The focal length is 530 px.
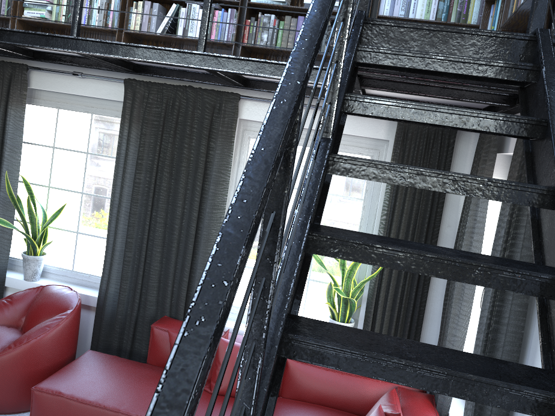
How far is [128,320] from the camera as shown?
14.0 ft

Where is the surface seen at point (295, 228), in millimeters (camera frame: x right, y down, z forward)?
(35, 40, 1067)

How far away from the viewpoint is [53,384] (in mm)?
3383

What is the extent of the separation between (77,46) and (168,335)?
2074mm

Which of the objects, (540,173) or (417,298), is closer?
(540,173)

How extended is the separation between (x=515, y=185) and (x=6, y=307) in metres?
3.89

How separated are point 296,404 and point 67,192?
257 centimetres

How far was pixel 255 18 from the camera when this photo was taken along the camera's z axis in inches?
145

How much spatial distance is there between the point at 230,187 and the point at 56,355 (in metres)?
1.73

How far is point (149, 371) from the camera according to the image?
3.73 metres

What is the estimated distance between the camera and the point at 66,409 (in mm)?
3283

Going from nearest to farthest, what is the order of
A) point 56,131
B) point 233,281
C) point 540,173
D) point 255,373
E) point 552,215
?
point 233,281 → point 255,373 → point 552,215 → point 540,173 → point 56,131

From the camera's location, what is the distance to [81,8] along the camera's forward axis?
322 centimetres

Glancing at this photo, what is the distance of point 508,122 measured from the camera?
1440mm

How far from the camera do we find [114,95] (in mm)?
4198

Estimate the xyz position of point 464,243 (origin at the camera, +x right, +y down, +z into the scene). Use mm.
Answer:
(1127, 212, 3241)

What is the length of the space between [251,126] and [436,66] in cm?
261

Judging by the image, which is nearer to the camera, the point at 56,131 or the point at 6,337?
the point at 6,337

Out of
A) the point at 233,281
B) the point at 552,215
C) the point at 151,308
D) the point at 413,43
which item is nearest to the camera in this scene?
the point at 233,281

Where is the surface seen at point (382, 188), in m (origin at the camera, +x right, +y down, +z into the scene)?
(0.76, -0.15, 3.87)

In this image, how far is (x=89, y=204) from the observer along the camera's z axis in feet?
14.7

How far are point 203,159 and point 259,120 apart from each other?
1.69ft

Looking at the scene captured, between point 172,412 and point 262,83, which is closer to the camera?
point 172,412
